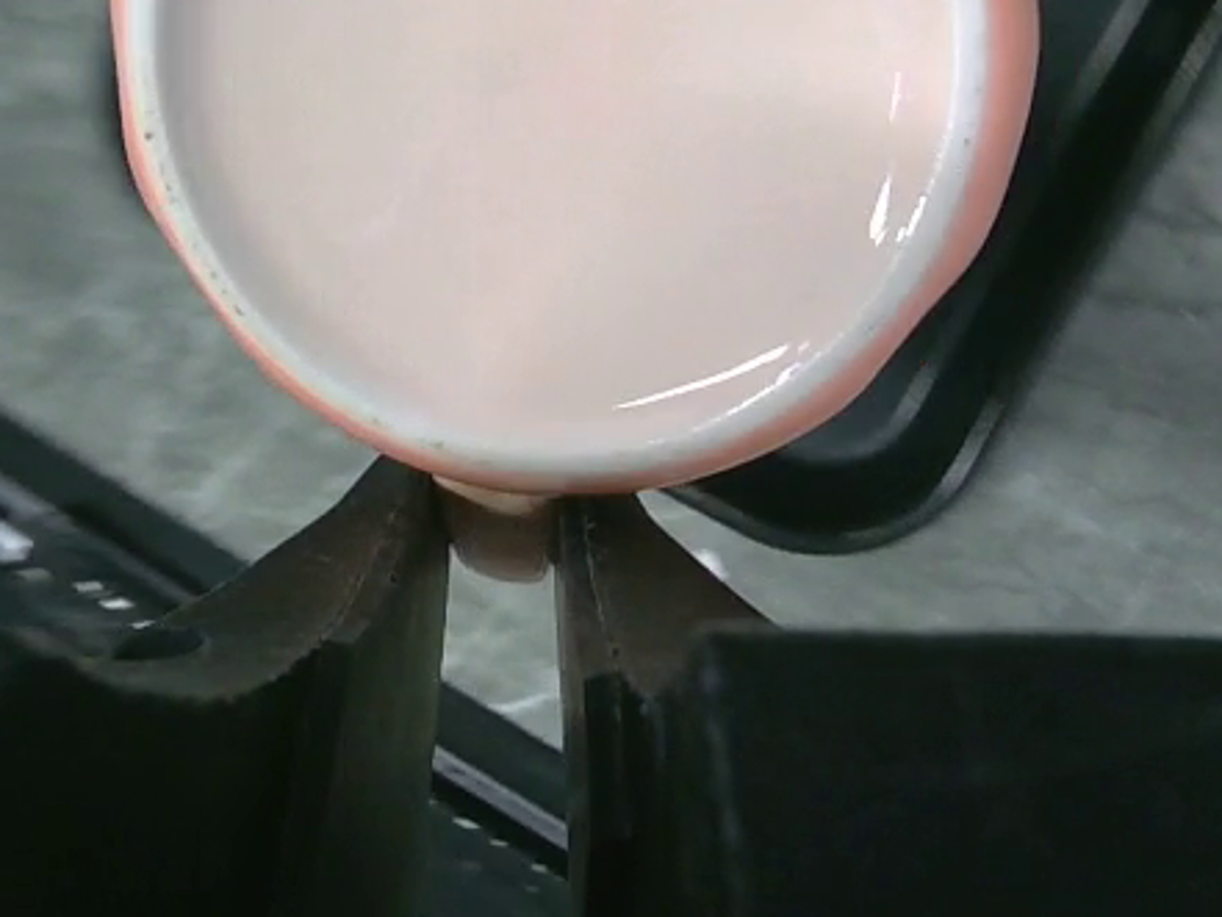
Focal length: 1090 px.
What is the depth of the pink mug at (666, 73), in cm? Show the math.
Real size: about 7.3 cm
Edges: (120, 73), (1032, 73)
Size in pixels = 1032 - 120 = 912 px
Distance from the camera = focal length * real size / size in pixels = 1090 * 7.3 / 912 = 8.7 cm
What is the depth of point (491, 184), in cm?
8.9
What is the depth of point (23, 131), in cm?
32.9
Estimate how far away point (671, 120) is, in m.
0.086
